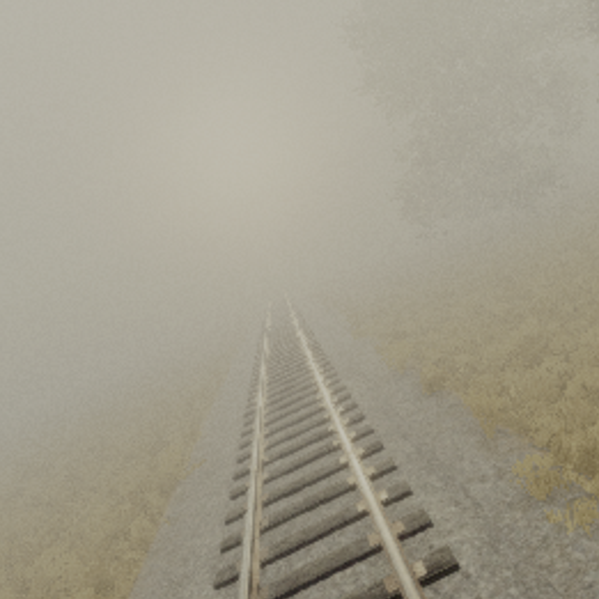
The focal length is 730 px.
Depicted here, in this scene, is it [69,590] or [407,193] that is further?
[407,193]

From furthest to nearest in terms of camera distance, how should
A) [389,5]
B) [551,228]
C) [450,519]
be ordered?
[389,5], [551,228], [450,519]

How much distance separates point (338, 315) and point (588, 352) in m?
23.5

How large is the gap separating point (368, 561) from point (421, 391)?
6.58 m

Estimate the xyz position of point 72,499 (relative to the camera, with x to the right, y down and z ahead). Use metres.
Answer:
(-5.63, 4.82, 19.73)

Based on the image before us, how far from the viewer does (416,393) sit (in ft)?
46.4

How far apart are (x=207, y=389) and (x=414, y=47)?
1961 centimetres

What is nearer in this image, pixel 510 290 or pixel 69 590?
pixel 69 590

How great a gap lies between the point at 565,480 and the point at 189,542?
20.1ft

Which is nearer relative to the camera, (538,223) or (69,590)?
(69,590)

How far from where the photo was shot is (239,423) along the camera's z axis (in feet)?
60.0

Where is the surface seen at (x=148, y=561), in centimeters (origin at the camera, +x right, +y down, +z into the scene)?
(-223, 381, 1191)

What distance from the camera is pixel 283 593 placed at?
7.95 metres

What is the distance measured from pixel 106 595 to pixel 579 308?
1019 centimetres

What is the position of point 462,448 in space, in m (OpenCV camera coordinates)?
(2.22, 1.93, 10.21)

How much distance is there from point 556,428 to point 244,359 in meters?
24.6

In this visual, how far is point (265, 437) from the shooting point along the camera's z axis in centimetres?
1546

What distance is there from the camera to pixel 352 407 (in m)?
14.4

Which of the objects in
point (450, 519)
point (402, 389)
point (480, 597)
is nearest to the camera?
point (480, 597)

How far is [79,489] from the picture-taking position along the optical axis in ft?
68.3

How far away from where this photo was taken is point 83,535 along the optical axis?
53.5ft
